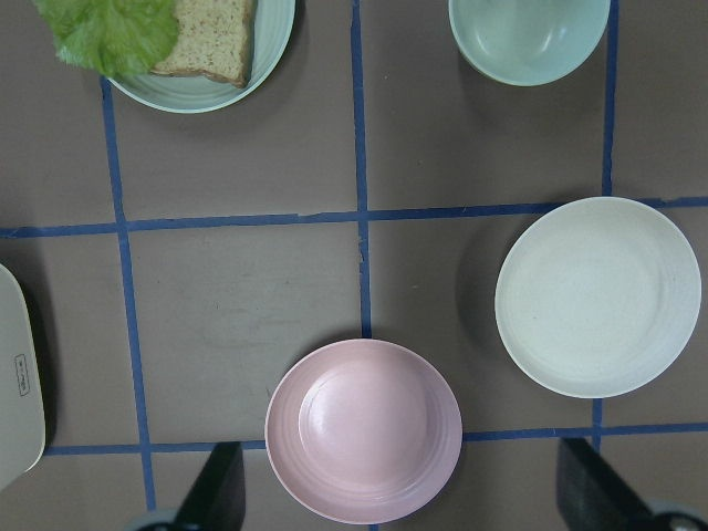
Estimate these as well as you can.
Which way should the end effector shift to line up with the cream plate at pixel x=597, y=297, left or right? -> right
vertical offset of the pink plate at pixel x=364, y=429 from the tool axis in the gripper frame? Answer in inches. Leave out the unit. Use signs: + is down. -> 6.2
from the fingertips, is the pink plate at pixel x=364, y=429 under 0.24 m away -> No
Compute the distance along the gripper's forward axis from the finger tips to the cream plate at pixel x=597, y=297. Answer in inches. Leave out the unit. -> 14.1
